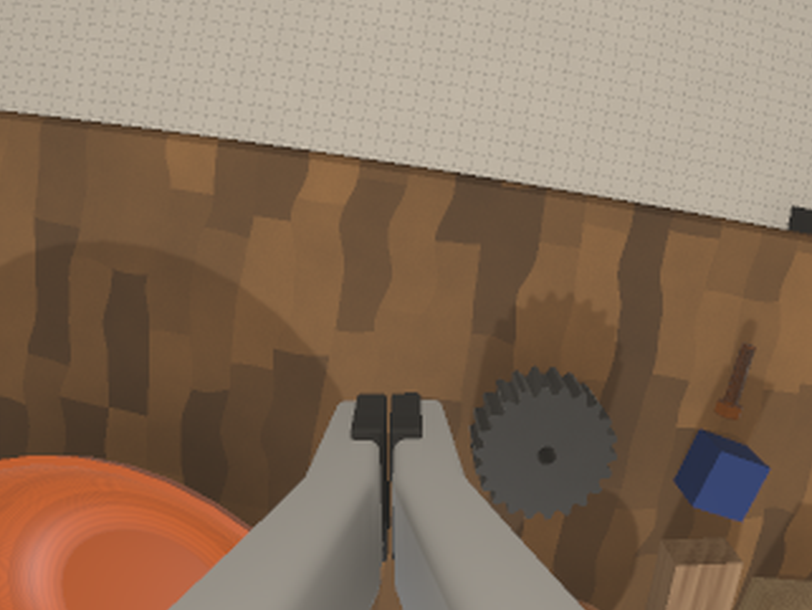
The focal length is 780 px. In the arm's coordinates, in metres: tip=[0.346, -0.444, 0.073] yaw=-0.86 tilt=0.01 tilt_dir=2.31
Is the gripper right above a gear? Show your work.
Gear: at (532, 429)
Where the gripper would land: (401, 299)
Offset right in the image ≈ 0.041 m
Offset up in the image ≈ -0.038 m
Image right, in the arm's axes = (cos(yaw), sin(yaw)) = (cos(-0.86), sin(-0.86)) = (0.652, -0.758)
Image up, in the arm's axes = (-sin(yaw), cos(yaw)) = (0.758, 0.652)
Move = offset right × image right + offset up × image up = 0.041 × (0.652, -0.758) + (-0.038) × (0.758, 0.652) = (-0.002, -0.056) m
Goal = tip + move = (0.346, -0.444) + (-0.002, -0.056) = (0.344, -0.500) m
Length of the move = √((-0.002)² + (-0.056)²) = 0.056 m
Lined up (within 0.02 m)? 0.056 ≥ 0.02, so no
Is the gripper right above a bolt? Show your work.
Bolt: at (737, 385)
Where the gripper would land: (401, 299)
Offset right in the image ≈ 0.117 m
Offset up in the image ≈ -0.033 m
Image right, in the arm's axes = (cos(yaw), sin(yaw)) = (cos(-0.86), sin(-0.86)) = (0.652, -0.758)
Image up, in the arm's axes = (-sin(yaw), cos(yaw)) = (0.758, 0.652)
Move = offset right × image right + offset up × image up = 0.117 × (0.652, -0.758) + (-0.033) × (0.758, 0.652) = (0.051, -0.110) m
Goal = tip + move = (0.346, -0.444) + (0.051, -0.110) = (0.397, -0.554) m
Length of the move = √(0.051² + (-0.110)²) = 0.121 m
Lined up (within 0.02 m)? 0.121 ≥ 0.02, so no
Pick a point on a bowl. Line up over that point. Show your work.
Bowl: at (61, 596)
Where the gripper would land: (401, 299)
Offset right in the image ≈ -0.139 m
Offset up in the image ≈ -0.120 m
Image right, in the arm's axes = (cos(yaw), sin(yaw)) = (cos(-0.86), sin(-0.86)) = (0.652, -0.758)
Image up, in the arm's axes = (-sin(yaw), cos(yaw)) = (0.758, 0.652)
Move = offset right × image right + offset up × image up = -0.139 × (0.652, -0.758) + (-0.120) × (0.758, 0.652) = (-0.182, 0.027) m
Goal = tip + move = (0.346, -0.444) + (-0.182, 0.027) = (0.164, -0.417) m
Length of the move = √((-0.182)² + 0.027²) = 0.184 m
Lined up before moving (within 0.02 m)? 0.184 ≥ 0.02, so no
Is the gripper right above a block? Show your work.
Block: at (722, 477)
Where the gripper would land: (401, 299)
Offset right in the image ≈ 0.108 m
Offset up in the image ≈ -0.060 m
Image right, in the arm's axes = (cos(yaw), sin(yaw)) = (cos(-0.86), sin(-0.86)) = (0.652, -0.758)
Image up, in the arm's axes = (-sin(yaw), cos(yaw)) = (0.758, 0.652)
Move = offset right × image right + offset up × image up = 0.108 × (0.652, -0.758) + (-0.060) × (0.758, 0.652) = (0.025, -0.121) m
Goal = tip + move = (0.346, -0.444) + (0.025, -0.121) = (0.371, -0.565) m
Length of the move = √(0.025² + (-0.121)²) = 0.124 m
Lined up (within 0.02 m)? 0.124 ≥ 0.02, so no
